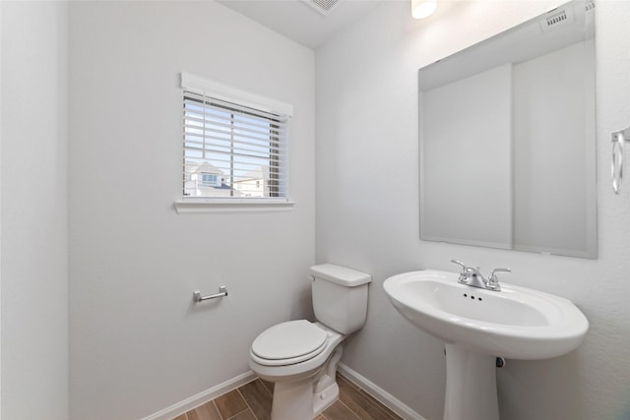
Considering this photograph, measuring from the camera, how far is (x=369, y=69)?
1.57 meters

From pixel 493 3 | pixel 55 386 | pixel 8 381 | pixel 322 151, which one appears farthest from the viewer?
pixel 322 151

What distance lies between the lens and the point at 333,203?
1831 mm

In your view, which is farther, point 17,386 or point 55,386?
point 55,386

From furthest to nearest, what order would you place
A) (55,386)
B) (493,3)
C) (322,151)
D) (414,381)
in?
(322,151), (414,381), (493,3), (55,386)

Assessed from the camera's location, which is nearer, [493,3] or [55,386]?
[55,386]

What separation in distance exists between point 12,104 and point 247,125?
1196 mm

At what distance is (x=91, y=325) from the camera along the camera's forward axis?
1.15 m

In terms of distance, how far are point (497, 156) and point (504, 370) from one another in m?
0.93

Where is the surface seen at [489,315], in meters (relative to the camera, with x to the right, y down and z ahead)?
(0.70, 0.42, 0.98)

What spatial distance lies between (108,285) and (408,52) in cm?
200

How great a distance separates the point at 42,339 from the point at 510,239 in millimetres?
1723

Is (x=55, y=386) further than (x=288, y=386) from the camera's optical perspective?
No

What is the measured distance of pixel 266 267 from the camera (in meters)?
1.73

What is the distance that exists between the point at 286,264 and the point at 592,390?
1560 mm

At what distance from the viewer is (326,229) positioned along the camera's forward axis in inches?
74.6

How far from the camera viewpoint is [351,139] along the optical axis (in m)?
1.69

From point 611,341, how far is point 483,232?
1.66 feet

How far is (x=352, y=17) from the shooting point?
1616 millimetres

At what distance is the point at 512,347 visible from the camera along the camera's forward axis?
2.22ft

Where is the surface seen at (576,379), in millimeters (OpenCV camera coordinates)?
(951, 616, 886)

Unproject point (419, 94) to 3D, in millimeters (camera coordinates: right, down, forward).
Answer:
(569, -625, 1321)

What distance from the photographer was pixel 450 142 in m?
1.23
